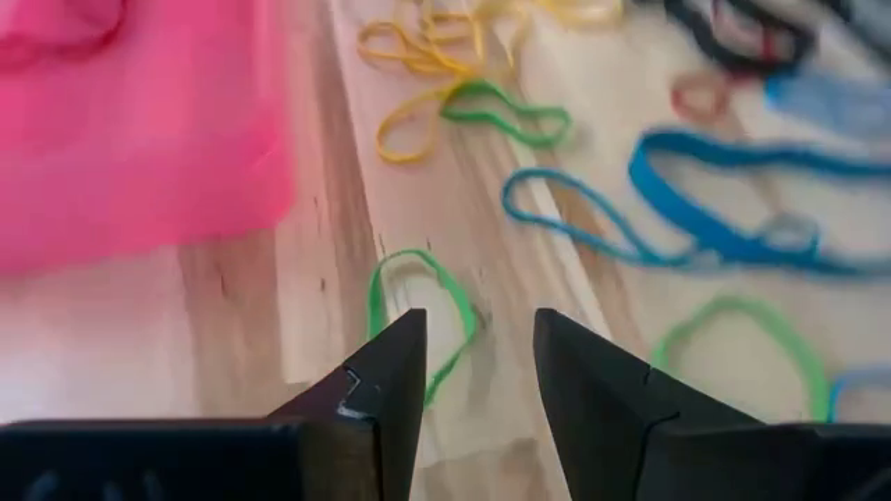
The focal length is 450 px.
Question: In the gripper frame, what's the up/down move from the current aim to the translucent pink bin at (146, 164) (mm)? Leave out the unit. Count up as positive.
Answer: 20

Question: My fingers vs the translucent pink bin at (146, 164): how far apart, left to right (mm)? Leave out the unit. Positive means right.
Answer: -166

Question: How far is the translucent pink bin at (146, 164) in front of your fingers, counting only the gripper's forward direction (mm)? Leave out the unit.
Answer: 134

